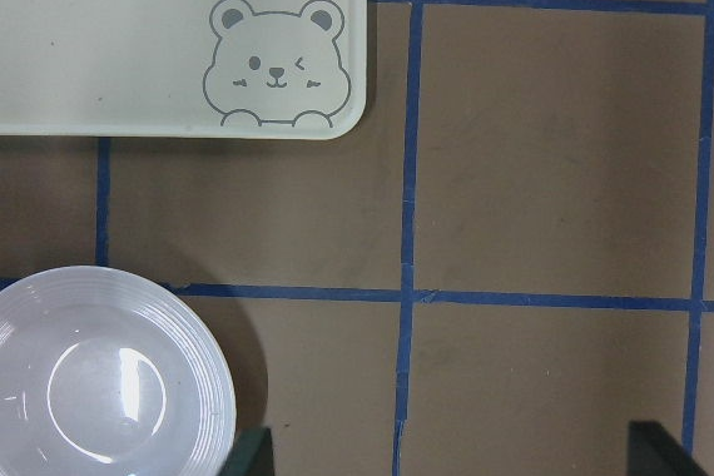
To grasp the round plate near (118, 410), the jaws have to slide left.
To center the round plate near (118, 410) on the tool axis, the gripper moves 24.3 cm to the left and 12.3 cm down.
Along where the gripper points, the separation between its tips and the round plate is 29.7 cm.
